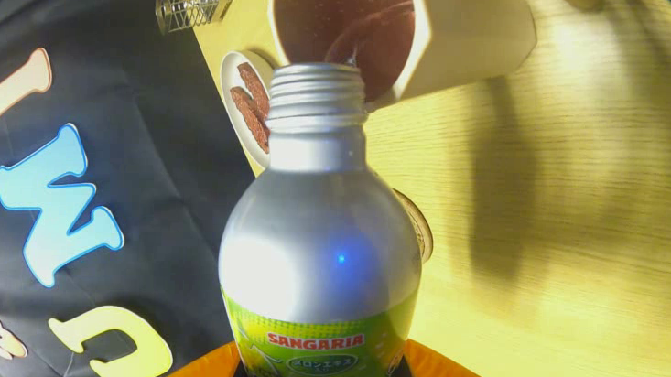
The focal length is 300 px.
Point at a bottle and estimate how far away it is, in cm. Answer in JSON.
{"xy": [320, 253], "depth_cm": 7.3}
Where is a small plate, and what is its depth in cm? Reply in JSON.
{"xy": [239, 57], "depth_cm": 36.1}
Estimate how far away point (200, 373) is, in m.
0.100
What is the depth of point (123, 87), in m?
0.513
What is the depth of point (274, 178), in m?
0.083
